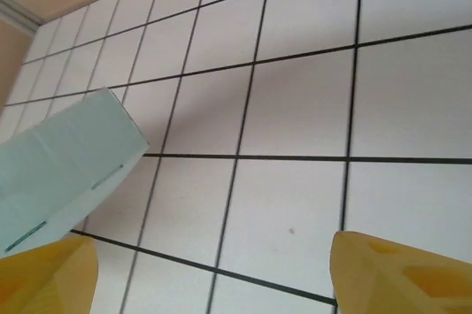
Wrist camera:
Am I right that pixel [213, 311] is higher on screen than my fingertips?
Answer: No
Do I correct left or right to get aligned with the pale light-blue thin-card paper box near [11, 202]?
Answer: Left
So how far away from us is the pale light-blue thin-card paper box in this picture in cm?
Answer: 15.6 centimeters
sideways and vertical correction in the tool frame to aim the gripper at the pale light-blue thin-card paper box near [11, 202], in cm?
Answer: 8.9 centimeters left / 2.9 centimeters down
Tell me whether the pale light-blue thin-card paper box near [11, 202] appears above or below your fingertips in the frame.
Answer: Above
